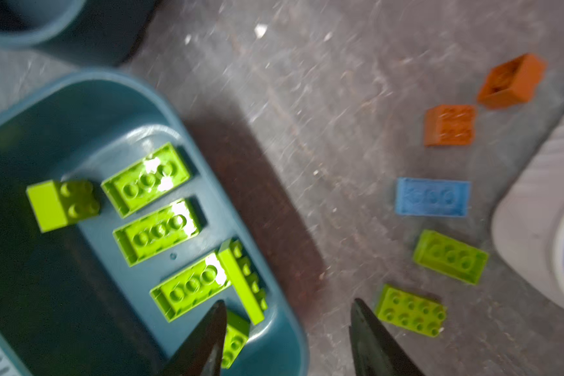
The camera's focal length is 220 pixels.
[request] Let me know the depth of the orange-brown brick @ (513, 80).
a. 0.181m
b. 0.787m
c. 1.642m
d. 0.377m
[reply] a
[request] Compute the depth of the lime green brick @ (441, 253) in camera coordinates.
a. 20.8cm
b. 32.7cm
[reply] a
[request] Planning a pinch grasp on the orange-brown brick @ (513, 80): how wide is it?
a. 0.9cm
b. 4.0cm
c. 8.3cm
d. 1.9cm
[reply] b
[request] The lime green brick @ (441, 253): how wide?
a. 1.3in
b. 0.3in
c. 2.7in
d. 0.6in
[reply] a
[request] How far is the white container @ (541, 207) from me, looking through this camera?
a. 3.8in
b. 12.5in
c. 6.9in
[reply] c
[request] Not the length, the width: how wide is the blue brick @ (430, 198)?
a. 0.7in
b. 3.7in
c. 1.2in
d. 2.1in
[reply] c
